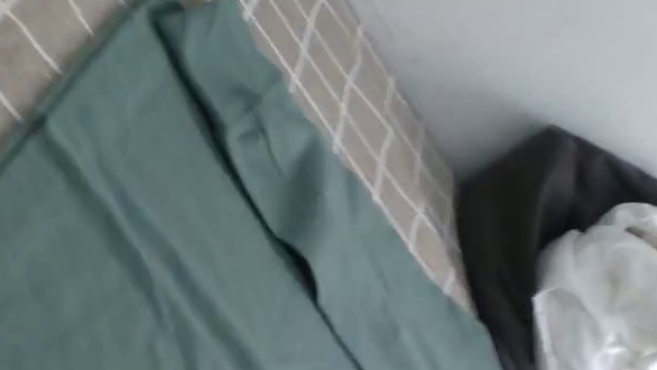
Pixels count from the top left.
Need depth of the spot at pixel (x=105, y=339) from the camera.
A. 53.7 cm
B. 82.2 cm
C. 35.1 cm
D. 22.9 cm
C
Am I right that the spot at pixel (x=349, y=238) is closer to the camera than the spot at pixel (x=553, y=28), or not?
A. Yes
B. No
A
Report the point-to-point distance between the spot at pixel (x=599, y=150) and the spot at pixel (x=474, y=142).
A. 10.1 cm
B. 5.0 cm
A
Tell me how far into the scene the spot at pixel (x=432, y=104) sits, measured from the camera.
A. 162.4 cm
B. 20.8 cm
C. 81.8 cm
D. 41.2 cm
C
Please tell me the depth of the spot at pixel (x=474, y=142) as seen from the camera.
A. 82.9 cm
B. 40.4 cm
A
